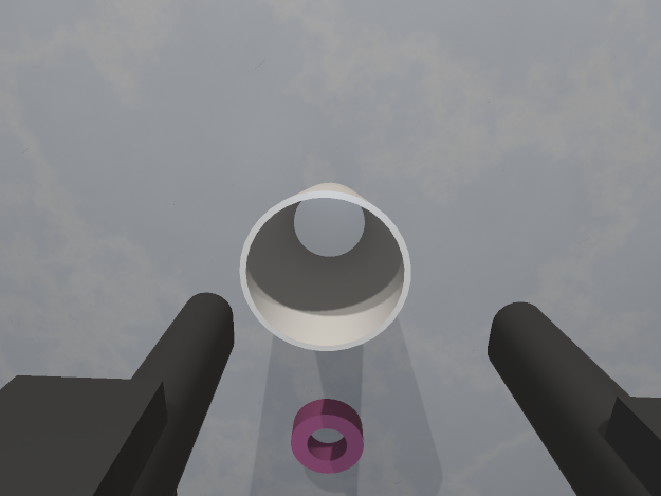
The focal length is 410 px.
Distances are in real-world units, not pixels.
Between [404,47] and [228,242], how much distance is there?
6.89 inches

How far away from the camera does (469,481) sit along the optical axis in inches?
14.03

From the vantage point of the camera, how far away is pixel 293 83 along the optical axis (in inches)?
10.30

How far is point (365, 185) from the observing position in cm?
28.1

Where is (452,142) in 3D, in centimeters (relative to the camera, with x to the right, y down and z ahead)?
(8.0, -7.0, 27.1)

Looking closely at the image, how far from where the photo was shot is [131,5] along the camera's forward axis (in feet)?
0.818

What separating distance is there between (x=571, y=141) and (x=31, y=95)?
35.9cm

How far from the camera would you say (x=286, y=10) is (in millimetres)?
249

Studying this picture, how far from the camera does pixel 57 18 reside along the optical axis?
0.252 metres

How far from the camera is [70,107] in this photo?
268 mm

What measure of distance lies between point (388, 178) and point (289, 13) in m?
0.120

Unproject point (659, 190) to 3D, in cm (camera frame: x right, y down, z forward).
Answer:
(21.8, -3.8, 27.9)

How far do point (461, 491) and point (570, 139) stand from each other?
30.0 cm

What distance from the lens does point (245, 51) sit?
25.6 centimetres

